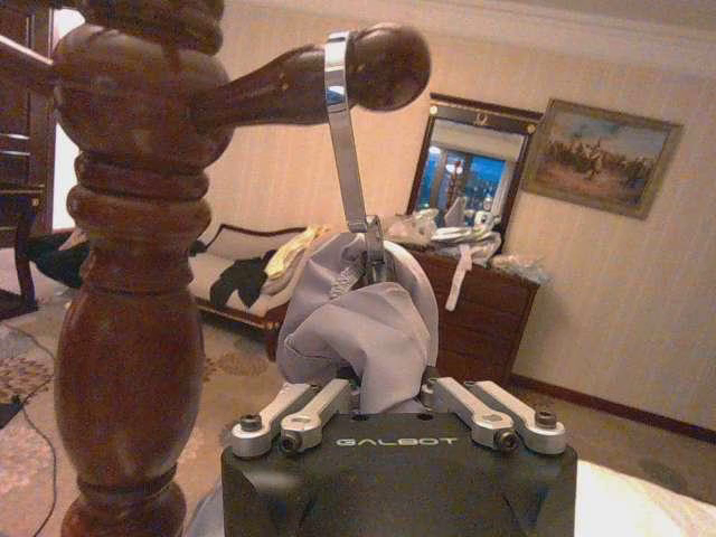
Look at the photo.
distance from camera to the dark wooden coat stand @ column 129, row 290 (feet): 0.8
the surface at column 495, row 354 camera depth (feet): 9.3
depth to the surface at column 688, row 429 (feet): 10.2
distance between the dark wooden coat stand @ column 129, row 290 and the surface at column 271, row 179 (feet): 11.1
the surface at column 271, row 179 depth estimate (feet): 11.4
